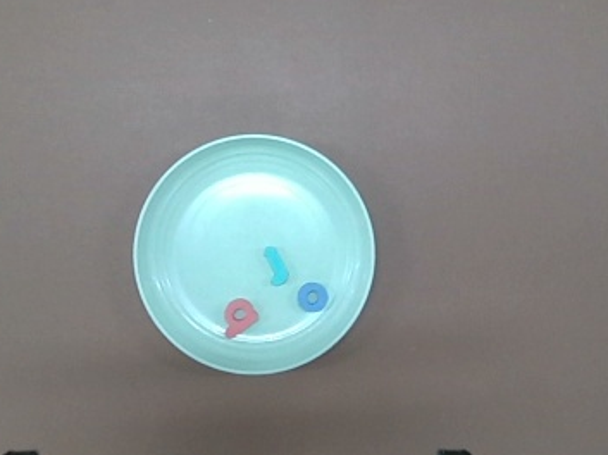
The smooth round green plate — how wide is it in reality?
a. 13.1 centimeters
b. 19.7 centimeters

b.

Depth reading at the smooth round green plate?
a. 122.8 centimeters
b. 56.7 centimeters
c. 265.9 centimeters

b.

